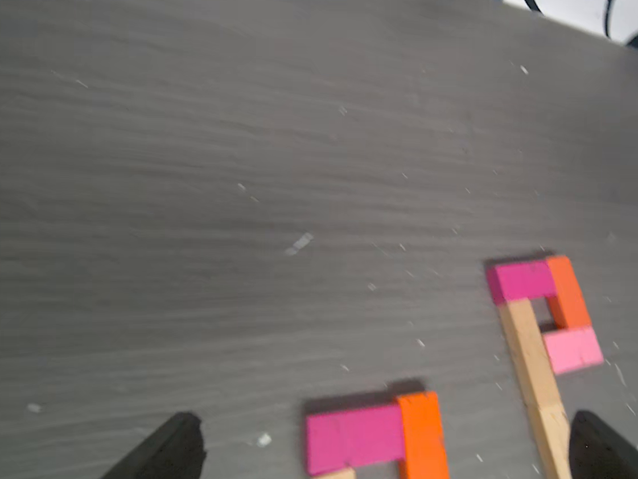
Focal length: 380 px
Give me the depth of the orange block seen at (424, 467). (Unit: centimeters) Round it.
24 centimeters.
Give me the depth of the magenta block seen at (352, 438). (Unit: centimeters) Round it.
23 centimeters.
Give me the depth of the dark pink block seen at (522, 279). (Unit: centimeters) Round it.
33 centimeters.
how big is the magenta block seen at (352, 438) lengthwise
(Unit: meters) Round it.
0.06 meters.
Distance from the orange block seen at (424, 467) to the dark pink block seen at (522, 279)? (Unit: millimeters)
163 millimeters.
